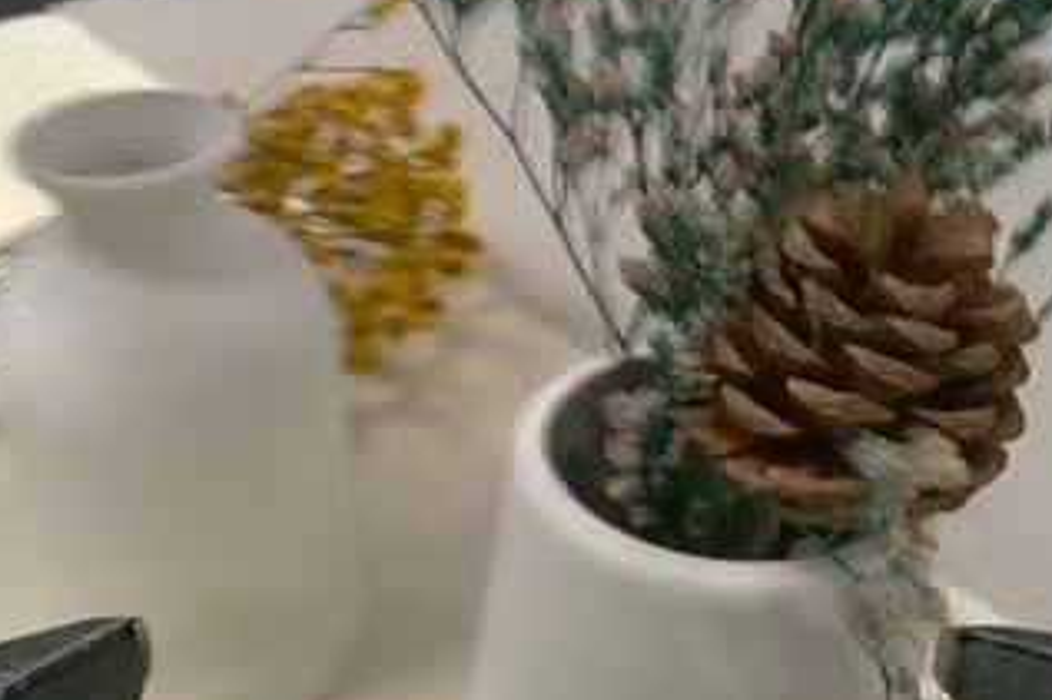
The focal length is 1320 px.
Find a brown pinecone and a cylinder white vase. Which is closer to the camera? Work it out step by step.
Brown pinecone: pixel (871, 326), depth ≈ 14.5 cm
Cylinder white vase: pixel (164, 326), depth ≈ 26.2 cm
Depths: 14.5 < 26.2
Closer: brown pinecone
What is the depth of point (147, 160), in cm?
27.8
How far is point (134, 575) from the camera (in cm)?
29.0
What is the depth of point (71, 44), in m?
0.744
